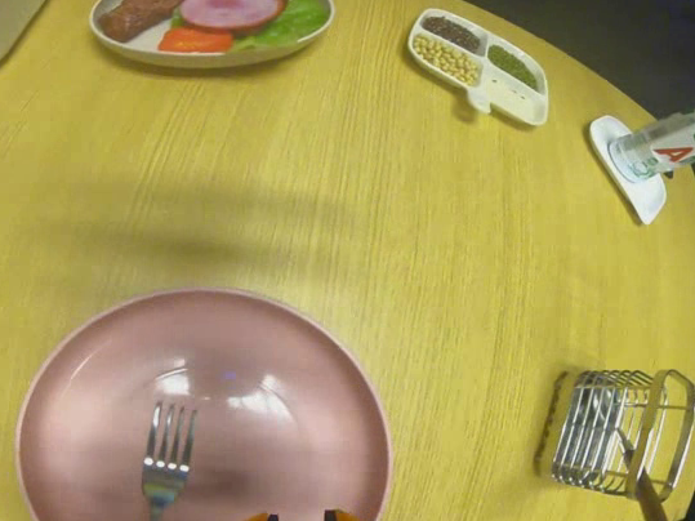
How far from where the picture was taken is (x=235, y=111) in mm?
271

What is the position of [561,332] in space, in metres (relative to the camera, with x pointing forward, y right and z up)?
(0.304, 0.177, -0.058)

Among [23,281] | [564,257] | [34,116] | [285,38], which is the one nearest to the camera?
[23,281]

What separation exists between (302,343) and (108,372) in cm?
10.4

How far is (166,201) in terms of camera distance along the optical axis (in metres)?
0.235

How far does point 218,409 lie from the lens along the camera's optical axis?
19.7 cm

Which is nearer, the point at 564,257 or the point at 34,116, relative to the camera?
the point at 34,116

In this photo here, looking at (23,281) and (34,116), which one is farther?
(34,116)

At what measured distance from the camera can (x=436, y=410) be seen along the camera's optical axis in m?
0.247

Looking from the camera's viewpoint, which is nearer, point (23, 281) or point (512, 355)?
point (23, 281)

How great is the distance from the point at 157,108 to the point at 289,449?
268 mm

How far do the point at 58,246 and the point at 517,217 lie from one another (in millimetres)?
334

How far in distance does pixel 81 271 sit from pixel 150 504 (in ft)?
0.513

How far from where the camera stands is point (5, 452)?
0.495ft

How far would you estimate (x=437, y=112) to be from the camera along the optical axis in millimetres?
336

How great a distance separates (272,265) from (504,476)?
9.24 inches

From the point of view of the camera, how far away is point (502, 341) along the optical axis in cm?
28.0

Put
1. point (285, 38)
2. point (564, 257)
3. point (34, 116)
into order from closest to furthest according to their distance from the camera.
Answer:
point (34, 116) < point (285, 38) < point (564, 257)

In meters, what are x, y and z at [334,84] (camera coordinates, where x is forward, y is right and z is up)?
(0.309, -0.007, 0.166)

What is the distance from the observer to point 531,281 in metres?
0.309

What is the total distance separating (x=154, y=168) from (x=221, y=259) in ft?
0.278

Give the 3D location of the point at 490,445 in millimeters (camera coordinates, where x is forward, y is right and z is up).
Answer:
(250, 104, -141)

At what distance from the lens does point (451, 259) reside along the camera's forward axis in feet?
0.944
